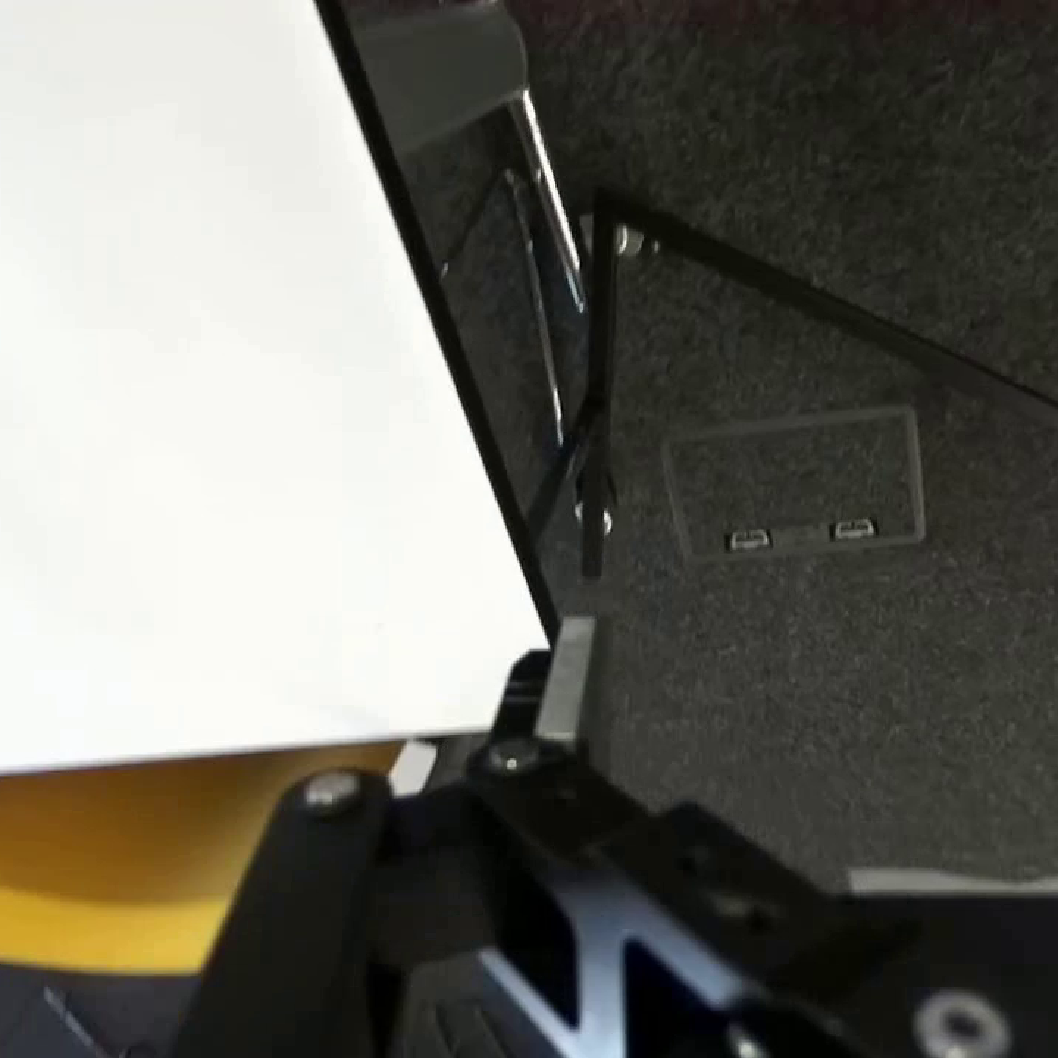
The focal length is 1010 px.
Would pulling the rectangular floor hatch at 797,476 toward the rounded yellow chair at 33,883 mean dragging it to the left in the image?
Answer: yes
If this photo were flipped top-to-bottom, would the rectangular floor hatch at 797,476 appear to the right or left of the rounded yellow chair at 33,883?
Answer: right
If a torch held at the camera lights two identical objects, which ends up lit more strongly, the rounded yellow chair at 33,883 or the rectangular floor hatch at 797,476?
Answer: the rounded yellow chair
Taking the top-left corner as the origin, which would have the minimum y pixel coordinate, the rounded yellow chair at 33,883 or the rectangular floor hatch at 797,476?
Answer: the rectangular floor hatch
